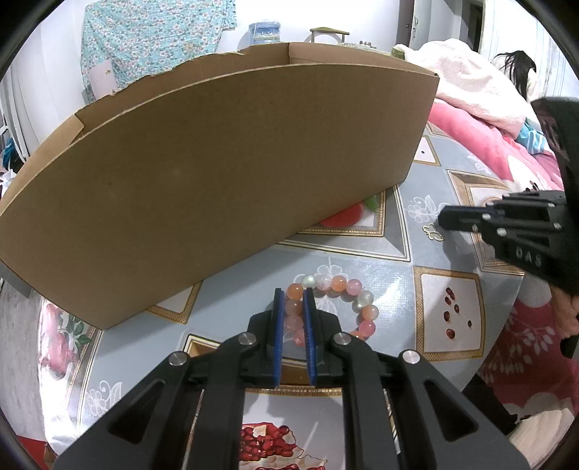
If I'm looking through this camera, how far away is the point at x=327, y=423?
Answer:
3 inches.
does the point at x=458, y=239 exceed 4 inches in distance from the camera
Answer:
Yes.
Where along the depth axis is the point at x=405, y=84, counting from the camera?
Answer:
3 inches.
